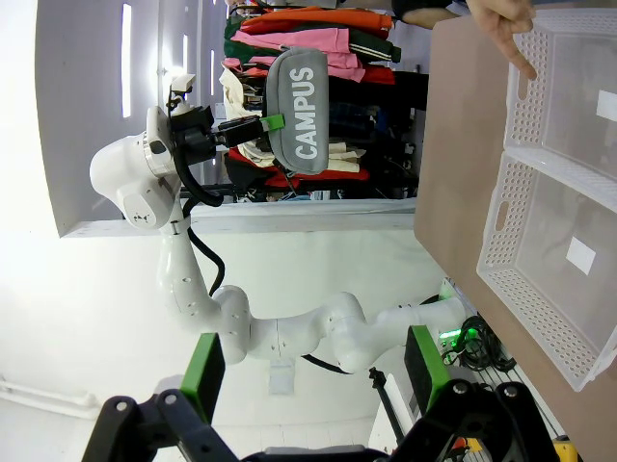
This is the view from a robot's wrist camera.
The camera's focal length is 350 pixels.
[INFO] depth of the point at 331,441: 2.4 metres.
[INFO] the point at 96,293 farther than the point at 538,243 by: 1.3 metres.
[INFO] the point at 331,441 → the point at 538,243 length: 2.5 metres.
[INFO] depth of the point at 378,25: 1.5 metres.
[INFO] closer: the point at 575,112 or the point at 138,386: The point at 575,112.
